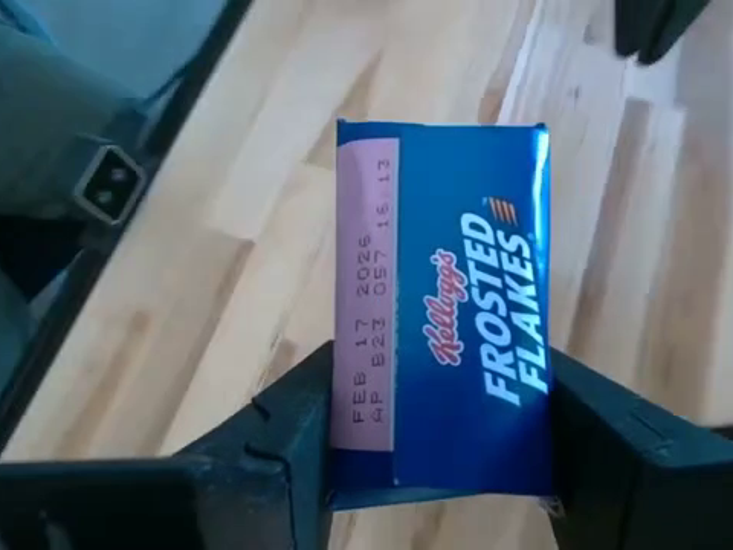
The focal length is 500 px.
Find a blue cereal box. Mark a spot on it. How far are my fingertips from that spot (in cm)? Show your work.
Where the fingertips would meet: at (436, 360), depth ≈ 10.9 cm
Blue cereal box: at (442, 307), depth ≈ 8.4 cm
Ahead = object depth − fingertip depth = 8.4 − 10.9 = -2.5 cm
Right of the fingertips ≈ -0.1 cm
Down from the fingertips ≈ -1.3 cm
Straight-line distance = √(ahead² + right² + down²) = √((-2.5)² + (-0.1)² + (-1.3)²) = 2.8 cm
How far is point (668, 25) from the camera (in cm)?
14.5
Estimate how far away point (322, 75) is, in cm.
39.1
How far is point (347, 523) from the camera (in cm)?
29.1
